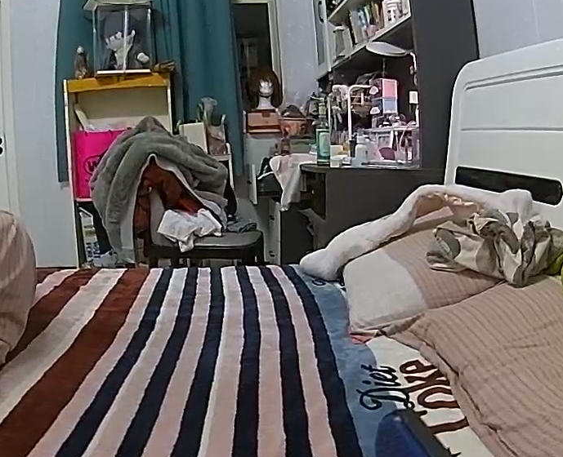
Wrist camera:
Range to point column 22, row 100 (feet)? Answer in a sentence.
Answer:
Point column 22, row 100 has a depth from the camera of 9.3ft.
Tell me the distance from the camera to point column 87, row 262. Answer in feet. Answer in a sentence.
Answer:
Along the camera's viewing axis, point column 87, row 262 is 9.3ft out.
Quick one: how much further out is point column 234, row 11 than point column 240, row 343 (feet)? Answer in a sentence.
Answer:
The depth offset of point column 234, row 11 relative to point column 240, row 343 is 7.0ft.
Please compute the straight-line distance between point column 240, row 343 and point column 87, row 262. Answer in feet. Answer in a sentence.
Answer:
The distance of point column 240, row 343 from point column 87, row 262 is about 7.3ft.
Please tell me the depth of point column 21, row 239 as seen from the camera. Answer in feet. Answer in a sentence.
Answer:
From the viewpoint of this photo, point column 21, row 239 is 2.6ft away.
i need the depth for point column 341, row 432
Answer in feet. Answer in a sentence.
Answer:
Point column 341, row 432 lies at roughly 2.0ft from the camera.
Give me the depth of point column 349, row 80. Answer in feet. Answer in a sentence.
Answer:
Point column 349, row 80 is at a depth of 8.8ft.
Between point column 349, row 80 and point column 21, row 239, what's the distance (feet)? Answer in a sentence.
Answer:
A string stretched from point column 349, row 80 to point column 21, row 239 would measure 7.3ft.
